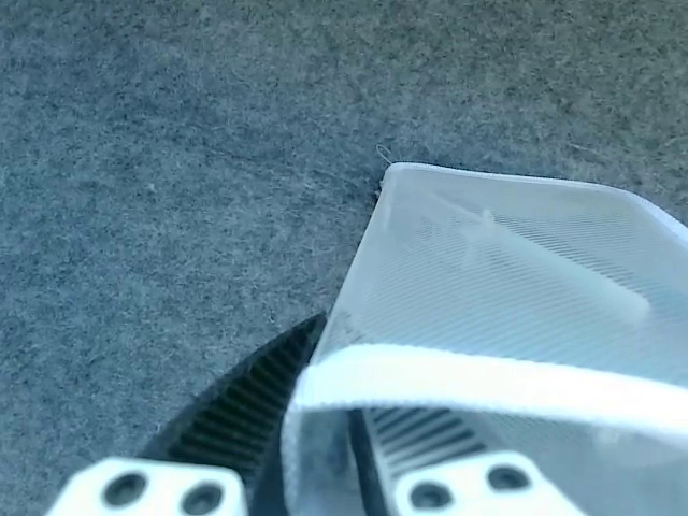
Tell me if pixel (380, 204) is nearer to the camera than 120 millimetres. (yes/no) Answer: No.
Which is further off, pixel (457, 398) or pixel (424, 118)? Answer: Pixel (424, 118).
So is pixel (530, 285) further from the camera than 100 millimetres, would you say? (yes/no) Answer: Yes.
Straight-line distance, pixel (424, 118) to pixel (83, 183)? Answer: 199 millimetres.
